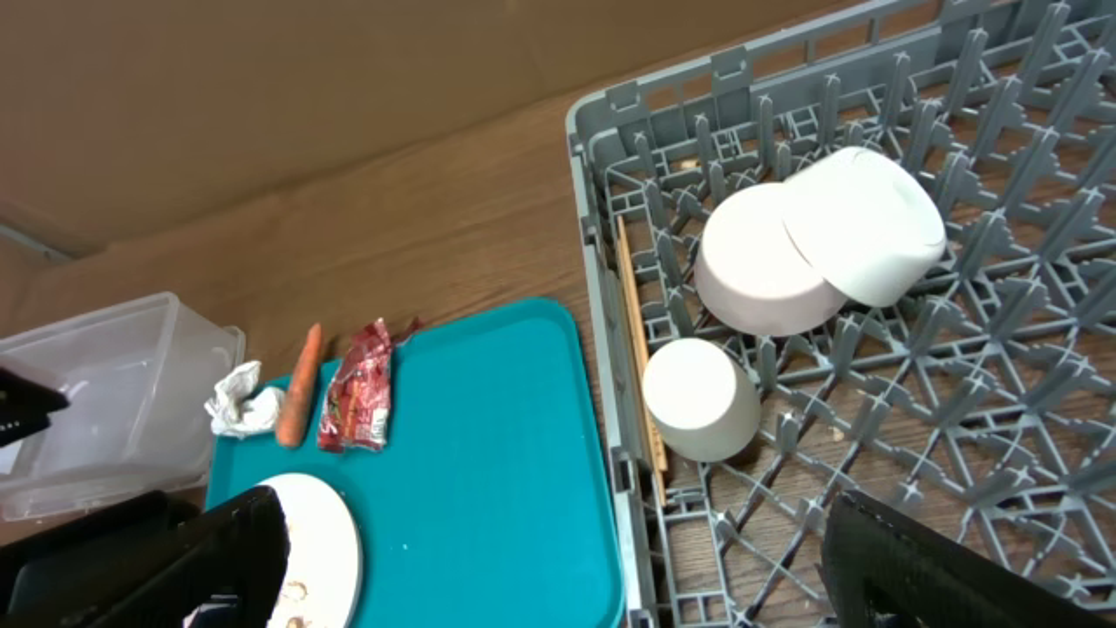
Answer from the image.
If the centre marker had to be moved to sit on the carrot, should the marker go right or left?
left
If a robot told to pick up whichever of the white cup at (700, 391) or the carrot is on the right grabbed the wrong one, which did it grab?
the carrot
